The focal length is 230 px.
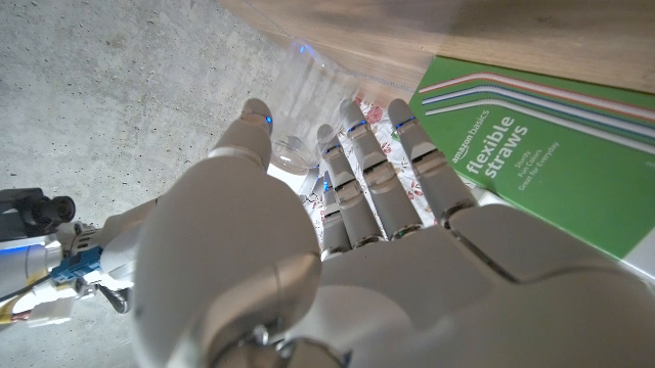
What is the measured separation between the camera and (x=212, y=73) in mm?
613

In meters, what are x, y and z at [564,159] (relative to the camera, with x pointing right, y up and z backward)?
(0.146, 0.017, -0.137)

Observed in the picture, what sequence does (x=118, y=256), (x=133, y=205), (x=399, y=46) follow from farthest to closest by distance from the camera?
(x=133, y=205) → (x=399, y=46) → (x=118, y=256)

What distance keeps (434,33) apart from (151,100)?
65.8 cm

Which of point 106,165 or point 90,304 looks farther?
point 90,304

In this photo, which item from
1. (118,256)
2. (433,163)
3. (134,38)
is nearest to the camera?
(433,163)

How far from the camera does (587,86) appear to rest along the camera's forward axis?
133mm

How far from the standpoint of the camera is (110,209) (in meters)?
0.641

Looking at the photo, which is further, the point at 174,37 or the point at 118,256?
the point at 174,37

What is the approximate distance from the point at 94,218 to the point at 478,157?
0.884m

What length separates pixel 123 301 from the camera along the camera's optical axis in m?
0.229

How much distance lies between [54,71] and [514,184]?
2.540 ft

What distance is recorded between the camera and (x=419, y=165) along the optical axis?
0.335 feet

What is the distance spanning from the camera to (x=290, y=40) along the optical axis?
498mm

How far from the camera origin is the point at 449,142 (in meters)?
0.185

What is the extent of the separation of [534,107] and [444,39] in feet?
0.254

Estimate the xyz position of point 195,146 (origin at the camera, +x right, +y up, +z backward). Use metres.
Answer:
(-0.378, 0.120, -0.681)

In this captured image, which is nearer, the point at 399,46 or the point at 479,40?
the point at 479,40

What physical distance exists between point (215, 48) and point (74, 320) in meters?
0.914

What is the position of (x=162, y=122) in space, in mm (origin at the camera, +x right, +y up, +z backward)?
(-426, 167, -606)

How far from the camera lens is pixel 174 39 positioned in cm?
54.0

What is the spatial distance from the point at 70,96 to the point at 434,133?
0.723m

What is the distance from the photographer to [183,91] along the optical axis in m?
0.599
